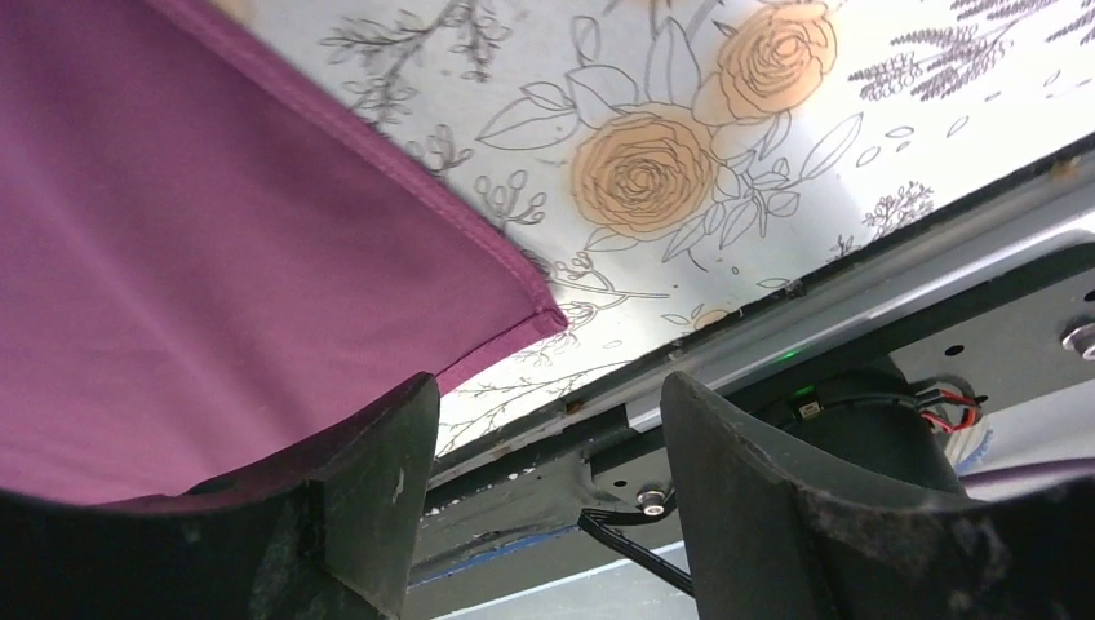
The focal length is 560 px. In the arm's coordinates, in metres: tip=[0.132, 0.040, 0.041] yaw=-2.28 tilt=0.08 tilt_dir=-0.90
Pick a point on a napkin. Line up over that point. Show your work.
Napkin: at (194, 258)
Where the gripper would land: (548, 284)
Gap right in the image ≈ -0.107 m
Gap up in the image ≈ 0.014 m
Image right, in the arm's axes = (cos(yaw), sin(yaw)) = (cos(-2.28), sin(-2.28)) = (-0.651, -0.759)
Image up, in the arm's axes = (-sin(yaw), cos(yaw)) = (0.759, -0.651)
Move = gap right · image right + gap up · image up = -0.107 · (-0.651, -0.759) + 0.014 · (0.759, -0.651) = (0.080, 0.072) m
New position = tip + move = (0.132, 0.040) + (0.080, 0.072) = (0.212, 0.112) m
Distance to move = √(0.080² + 0.072²) = 0.108 m
Lined up before the move (within 0.02 m)? 0.108 ≥ 0.02, so no
